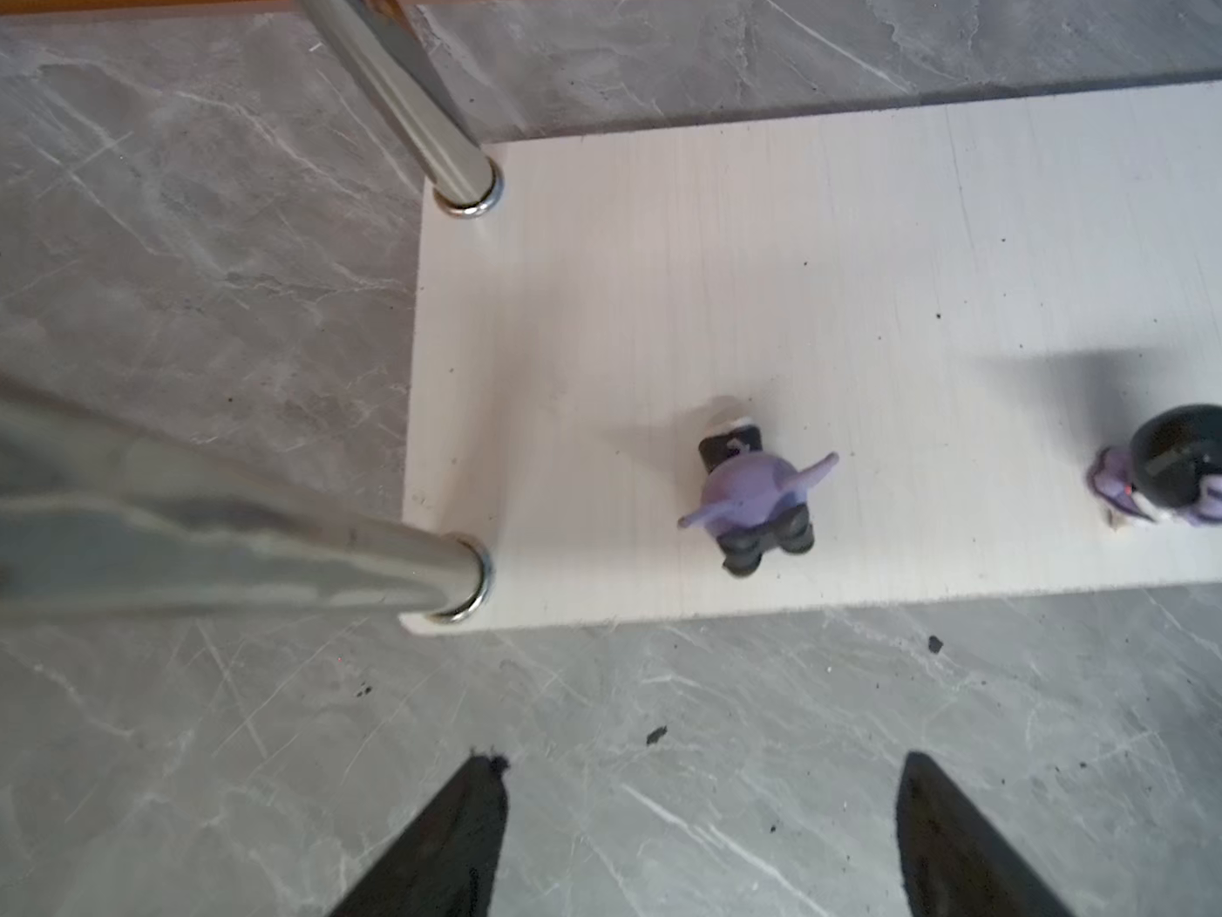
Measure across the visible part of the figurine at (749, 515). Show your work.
Real size ≈ 3.8 cm
Endpoints: (732, 574), (768, 454)
Size in the image = √((768 - 732)² + (574 - 454)²) = 125 px
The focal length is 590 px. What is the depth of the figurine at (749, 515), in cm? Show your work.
Distance = focal length × real size / size in the image = 590 × 3.8 / 125 = 17.9 cm
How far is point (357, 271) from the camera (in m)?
0.326
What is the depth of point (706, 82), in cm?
34.8
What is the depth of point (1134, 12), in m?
0.348
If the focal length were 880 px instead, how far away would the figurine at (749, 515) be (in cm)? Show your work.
Distance = focal length × real size / size in the image = 880 × 3.8 / 125 = 26.8 cm
